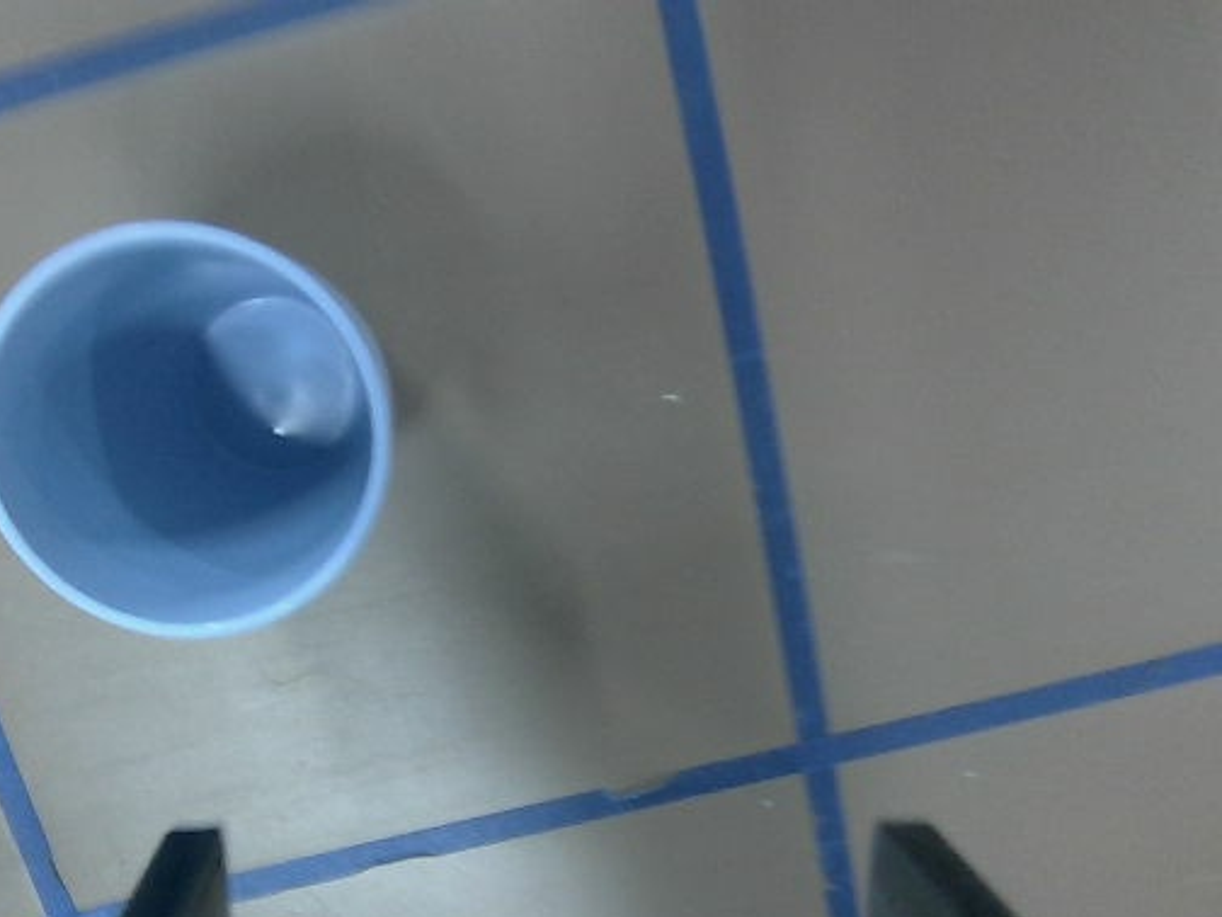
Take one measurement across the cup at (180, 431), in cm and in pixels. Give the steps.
Physical size ≈ 8.6 cm
Opposite edges: (180, 224), (180, 636)
Size in pixels = 636 - 224 = 412 px
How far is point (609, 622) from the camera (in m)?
0.333
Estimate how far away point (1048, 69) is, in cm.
29.2
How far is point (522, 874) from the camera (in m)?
0.355
